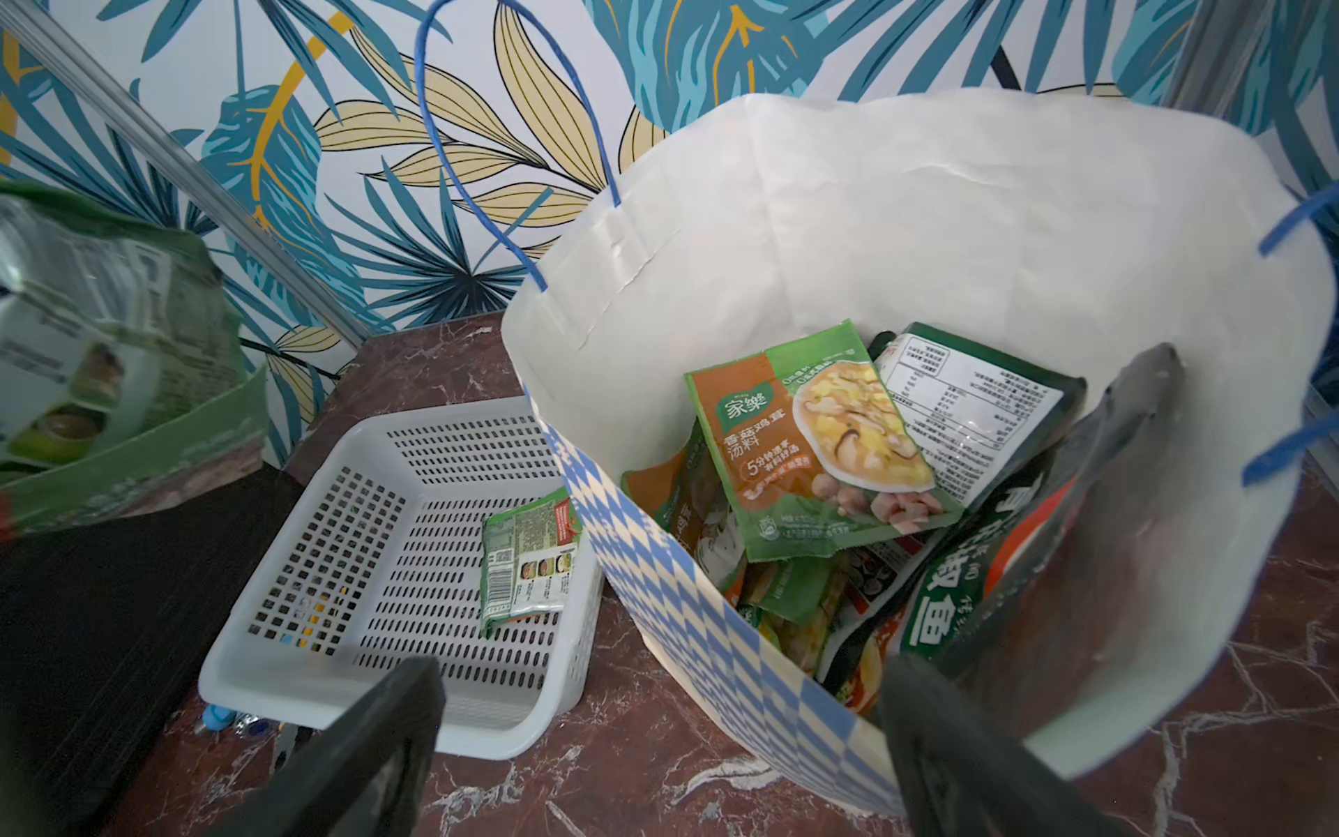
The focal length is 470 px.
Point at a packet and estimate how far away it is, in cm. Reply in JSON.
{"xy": [816, 457], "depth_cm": 28.9}
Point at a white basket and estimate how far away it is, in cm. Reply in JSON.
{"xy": [365, 577], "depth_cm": 51.1}
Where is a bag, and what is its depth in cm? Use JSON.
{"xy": [1057, 228], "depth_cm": 23.1}
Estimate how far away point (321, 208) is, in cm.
72.1
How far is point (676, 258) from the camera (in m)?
0.308
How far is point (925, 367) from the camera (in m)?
0.291
